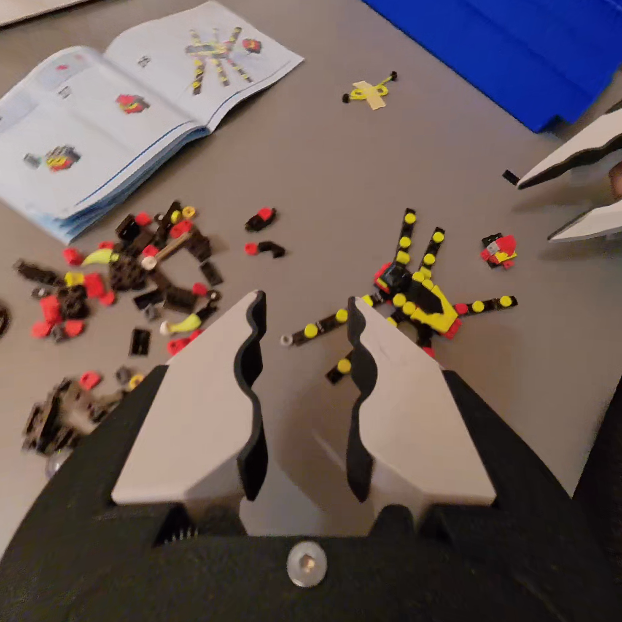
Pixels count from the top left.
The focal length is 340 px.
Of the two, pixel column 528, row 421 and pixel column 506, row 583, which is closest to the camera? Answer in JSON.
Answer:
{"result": "pixel column 506, row 583"}
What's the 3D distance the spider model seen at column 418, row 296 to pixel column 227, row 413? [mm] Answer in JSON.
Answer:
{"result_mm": 172}
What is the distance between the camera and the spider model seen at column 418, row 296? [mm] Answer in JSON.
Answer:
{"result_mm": 221}
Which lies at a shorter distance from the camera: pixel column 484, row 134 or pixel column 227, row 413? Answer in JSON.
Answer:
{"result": "pixel column 227, row 413"}
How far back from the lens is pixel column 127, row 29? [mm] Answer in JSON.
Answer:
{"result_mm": 282}
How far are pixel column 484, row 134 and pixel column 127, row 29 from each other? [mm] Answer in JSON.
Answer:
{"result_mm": 323}
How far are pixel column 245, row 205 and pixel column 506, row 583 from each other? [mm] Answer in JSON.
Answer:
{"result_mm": 244}
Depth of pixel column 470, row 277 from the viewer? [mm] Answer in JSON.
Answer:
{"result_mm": 267}
